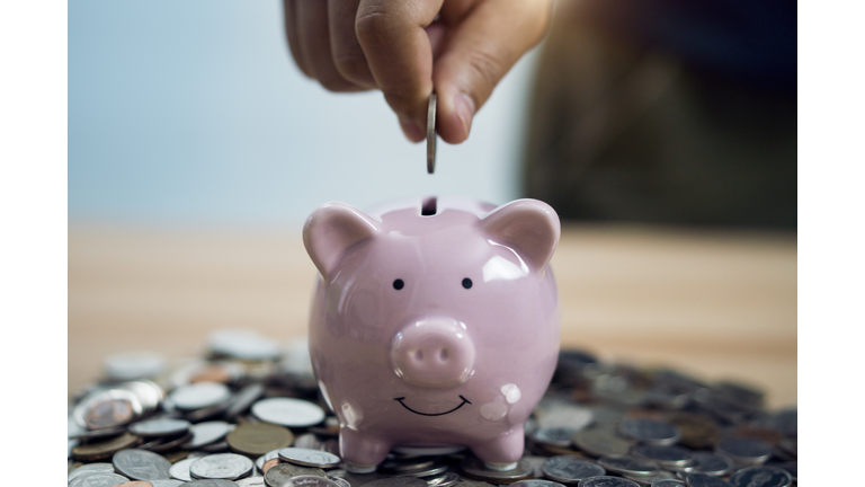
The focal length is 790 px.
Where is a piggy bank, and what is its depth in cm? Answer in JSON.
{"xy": [434, 325], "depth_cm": 22.3}
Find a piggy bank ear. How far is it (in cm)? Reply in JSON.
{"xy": [525, 229], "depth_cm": 23.9}
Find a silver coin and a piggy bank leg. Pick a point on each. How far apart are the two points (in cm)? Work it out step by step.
Silver coin: at (431, 133), depth ≈ 26.4 cm
Piggy bank leg: at (502, 450), depth ≈ 25.1 cm
Gap in the image plane ≈ 10.5 cm
Depth gap = 26.4 − 25.1 = 1.3 cm
Straight-line distance = √(gap in the image plane² + depth gap²) = √(10.5² + 1.3²) = 10.6 cm
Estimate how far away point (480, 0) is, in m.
0.308
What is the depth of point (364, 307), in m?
0.232
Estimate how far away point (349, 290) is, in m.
0.236
